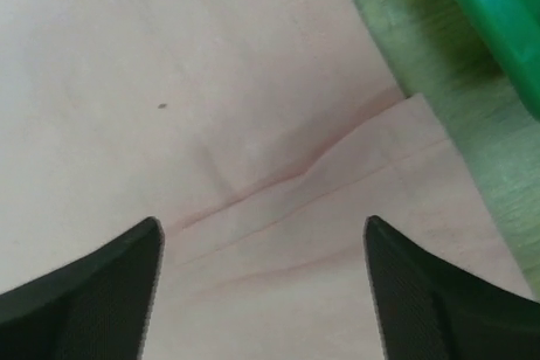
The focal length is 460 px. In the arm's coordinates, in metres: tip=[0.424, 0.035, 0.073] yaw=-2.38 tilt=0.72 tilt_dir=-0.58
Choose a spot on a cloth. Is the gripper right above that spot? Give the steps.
Cloth: at (126, 53)
Spot straight below the gripper: (290, 189)
Error right in the image ≈ -0.073 m
Error up in the image ≈ 0.061 m
Image right, in the arm's axes = (cos(yaw), sin(yaw)) = (cos(-2.38), sin(-2.38)) = (-0.724, -0.690)
Image up, in the arm's axes = (-sin(yaw), cos(yaw)) = (0.690, -0.724)
Move = error right × image right + error up × image up = -0.073 × (-0.724, -0.690) + 0.061 × (0.690, -0.724) = (0.095, 0.006) m
Target = tip + move = (0.424, 0.035) + (0.095, 0.006) = (0.519, 0.041) m
Length of the move = √(0.095² + 0.006²) = 0.095 m
Lined up (within 0.02 m)? 0.095 ≥ 0.02, so no
